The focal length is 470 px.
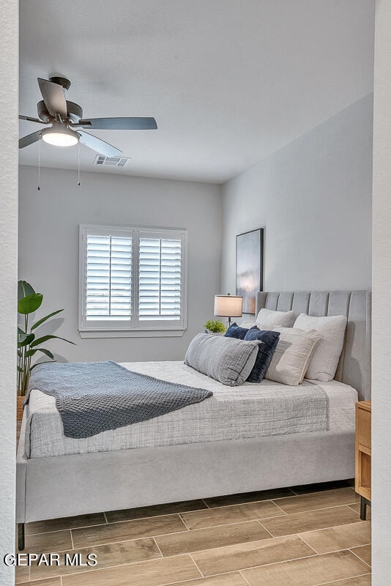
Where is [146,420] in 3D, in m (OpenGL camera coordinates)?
(-0.28, -0.73, -2.67)

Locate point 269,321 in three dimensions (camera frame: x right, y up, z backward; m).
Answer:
(0.66, -0.25, -4.13)

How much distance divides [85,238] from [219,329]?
2027 millimetres

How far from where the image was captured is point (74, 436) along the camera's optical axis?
2502 mm

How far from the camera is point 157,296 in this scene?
238 inches

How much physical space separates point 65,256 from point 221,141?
2.42 metres

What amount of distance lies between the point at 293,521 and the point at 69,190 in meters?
4.51

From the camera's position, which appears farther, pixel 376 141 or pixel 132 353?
pixel 132 353

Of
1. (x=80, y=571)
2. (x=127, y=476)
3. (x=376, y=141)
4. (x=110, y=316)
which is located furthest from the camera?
(x=110, y=316)

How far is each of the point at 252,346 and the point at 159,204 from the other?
333 centimetres

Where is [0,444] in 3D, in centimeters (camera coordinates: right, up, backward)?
(-38, -30, -92)

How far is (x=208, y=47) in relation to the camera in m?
2.86

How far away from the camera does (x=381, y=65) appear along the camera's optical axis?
4.24ft

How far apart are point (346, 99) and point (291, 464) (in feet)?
8.85

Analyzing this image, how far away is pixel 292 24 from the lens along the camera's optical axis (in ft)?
8.54

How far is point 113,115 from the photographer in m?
3.95

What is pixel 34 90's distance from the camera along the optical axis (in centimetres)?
350

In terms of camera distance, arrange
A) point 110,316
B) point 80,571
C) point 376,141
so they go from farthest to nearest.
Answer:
point 110,316 > point 80,571 > point 376,141

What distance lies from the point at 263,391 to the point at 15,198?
2420 mm

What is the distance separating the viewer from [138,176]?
19.6ft

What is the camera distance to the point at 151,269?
19.7 feet

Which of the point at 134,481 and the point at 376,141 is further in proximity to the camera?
the point at 134,481

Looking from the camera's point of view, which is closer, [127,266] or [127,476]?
[127,476]
